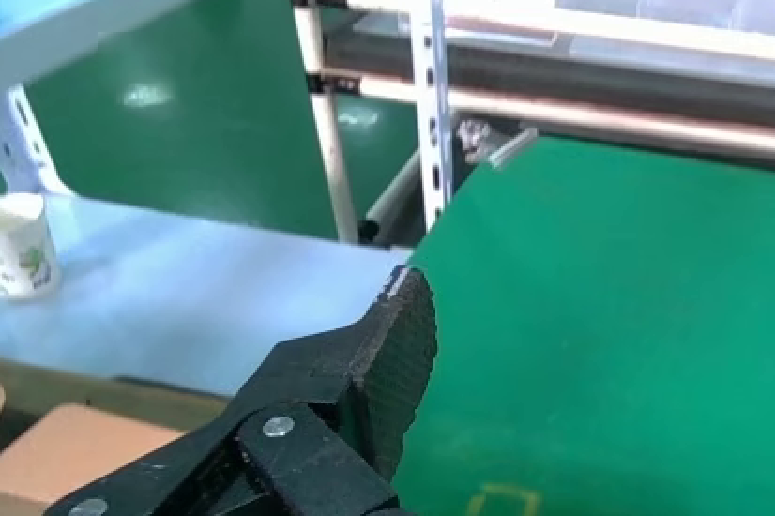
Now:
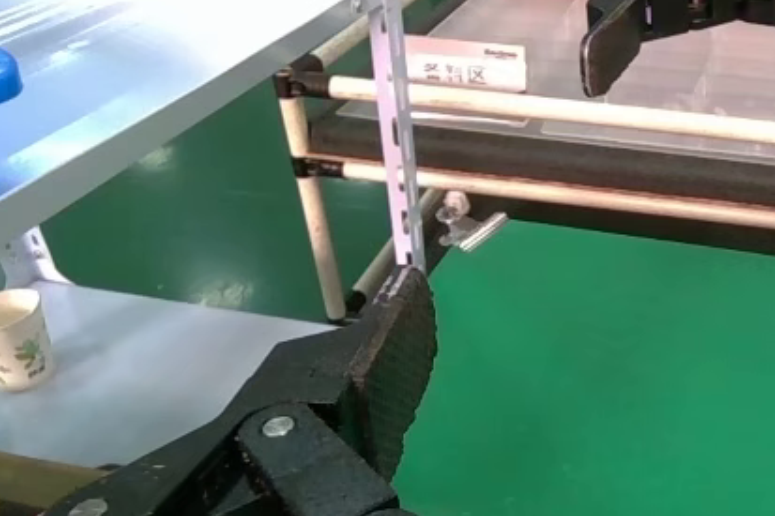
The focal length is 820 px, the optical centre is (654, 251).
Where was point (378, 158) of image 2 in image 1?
[399, 70]
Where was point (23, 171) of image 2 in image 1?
[32, 6]
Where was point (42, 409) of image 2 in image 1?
[47, 321]
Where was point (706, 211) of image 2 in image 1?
[742, 137]
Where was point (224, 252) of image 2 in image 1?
[227, 184]
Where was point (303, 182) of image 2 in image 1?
[316, 100]
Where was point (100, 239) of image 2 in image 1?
[99, 168]
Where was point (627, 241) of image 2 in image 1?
[667, 159]
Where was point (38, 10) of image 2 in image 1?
out of view
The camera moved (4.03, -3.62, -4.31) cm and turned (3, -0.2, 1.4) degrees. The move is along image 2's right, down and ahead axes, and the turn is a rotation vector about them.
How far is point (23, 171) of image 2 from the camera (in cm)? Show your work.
In image 1: (32, 6)
Lens distortion: too large to triangulate
Depth ≈ 35.8 cm
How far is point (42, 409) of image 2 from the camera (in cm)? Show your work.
In image 1: (47, 321)
Lens distortion: too large to triangulate
Depth ≈ 78.6 cm
